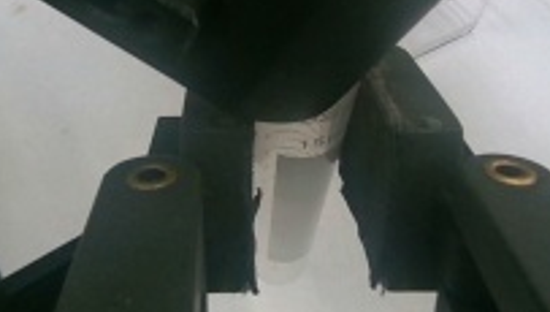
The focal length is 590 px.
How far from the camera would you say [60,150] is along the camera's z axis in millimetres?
213

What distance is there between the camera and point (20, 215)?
19.9 cm

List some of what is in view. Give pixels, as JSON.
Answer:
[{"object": "tube", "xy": [296, 191]}]

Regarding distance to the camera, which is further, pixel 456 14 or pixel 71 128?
pixel 456 14

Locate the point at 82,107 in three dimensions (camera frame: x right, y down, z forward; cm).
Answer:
(-7.4, -1.9, 22.3)

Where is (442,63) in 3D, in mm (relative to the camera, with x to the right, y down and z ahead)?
(71, -40, 250)

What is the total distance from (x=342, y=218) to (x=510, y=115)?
0.09 m

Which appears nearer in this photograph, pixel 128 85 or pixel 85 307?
pixel 85 307

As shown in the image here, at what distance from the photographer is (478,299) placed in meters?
0.07

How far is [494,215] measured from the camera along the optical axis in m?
0.07

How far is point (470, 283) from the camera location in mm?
76

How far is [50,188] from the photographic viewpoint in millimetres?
205

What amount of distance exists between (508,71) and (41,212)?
19.3 centimetres

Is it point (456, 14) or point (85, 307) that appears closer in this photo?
point (85, 307)

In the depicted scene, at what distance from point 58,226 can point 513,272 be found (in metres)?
0.17

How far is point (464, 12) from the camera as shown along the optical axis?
26.4 centimetres

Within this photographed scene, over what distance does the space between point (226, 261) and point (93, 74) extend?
17.2 cm

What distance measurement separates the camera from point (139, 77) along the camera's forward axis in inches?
9.18
